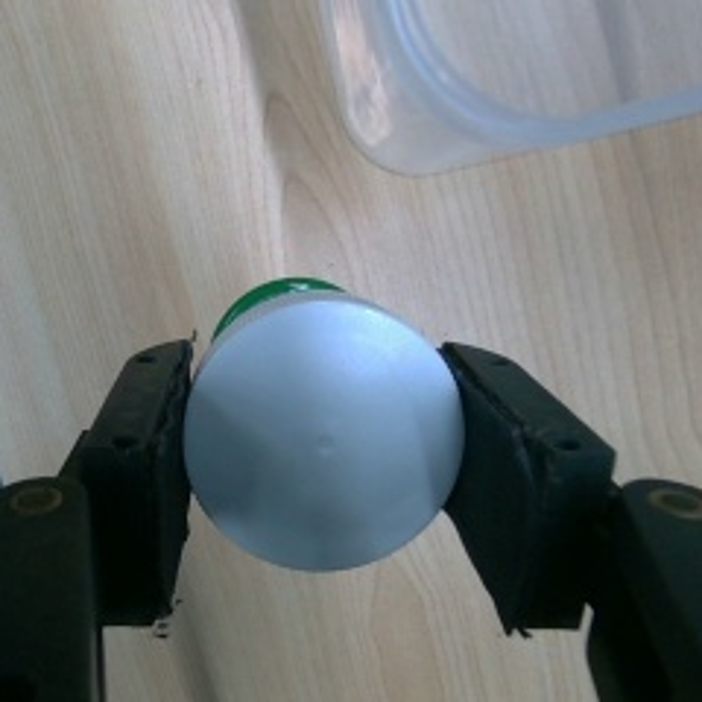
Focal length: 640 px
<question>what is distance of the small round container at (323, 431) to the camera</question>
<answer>8.1 centimetres</answer>
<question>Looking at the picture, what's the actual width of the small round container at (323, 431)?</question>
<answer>3.7 centimetres</answer>
